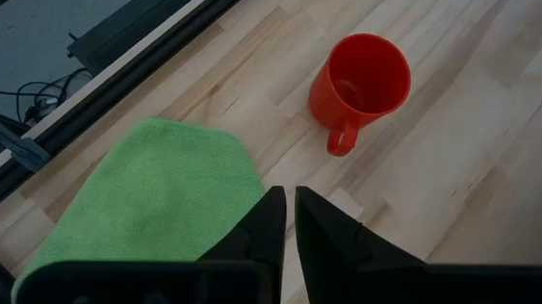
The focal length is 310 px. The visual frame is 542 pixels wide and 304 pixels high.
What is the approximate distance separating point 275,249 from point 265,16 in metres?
0.39

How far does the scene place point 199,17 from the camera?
0.38 metres

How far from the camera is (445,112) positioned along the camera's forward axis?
411 mm

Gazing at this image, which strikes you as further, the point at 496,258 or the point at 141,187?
the point at 496,258

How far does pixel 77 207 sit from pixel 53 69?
46.22 inches

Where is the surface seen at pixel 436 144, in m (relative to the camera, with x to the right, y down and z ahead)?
(0.211, -0.009, 0.400)

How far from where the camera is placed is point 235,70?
380 millimetres

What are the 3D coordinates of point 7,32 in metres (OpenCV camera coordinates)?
(-1.045, -0.475, 1.202)

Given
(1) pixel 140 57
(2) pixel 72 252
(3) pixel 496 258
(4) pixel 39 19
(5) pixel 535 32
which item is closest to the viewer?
(2) pixel 72 252

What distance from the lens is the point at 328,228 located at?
0.07 metres

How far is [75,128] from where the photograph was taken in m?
0.33

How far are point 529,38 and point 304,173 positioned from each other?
0.40 m

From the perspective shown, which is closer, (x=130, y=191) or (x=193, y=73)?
(x=130, y=191)

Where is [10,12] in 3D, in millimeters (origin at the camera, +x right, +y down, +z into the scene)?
(-1047, -559, 1218)

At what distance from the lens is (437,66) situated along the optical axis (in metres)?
0.42

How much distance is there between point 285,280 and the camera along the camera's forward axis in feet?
1.12

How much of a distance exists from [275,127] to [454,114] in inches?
9.49

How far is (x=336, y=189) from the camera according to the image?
37.0 centimetres

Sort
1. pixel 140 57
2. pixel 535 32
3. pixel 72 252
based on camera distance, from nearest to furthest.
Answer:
pixel 72 252 < pixel 140 57 < pixel 535 32

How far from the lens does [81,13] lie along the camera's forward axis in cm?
126.0

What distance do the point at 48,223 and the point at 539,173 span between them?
0.60 m

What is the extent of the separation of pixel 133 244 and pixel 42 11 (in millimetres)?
1401

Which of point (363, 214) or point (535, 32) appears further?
point (535, 32)
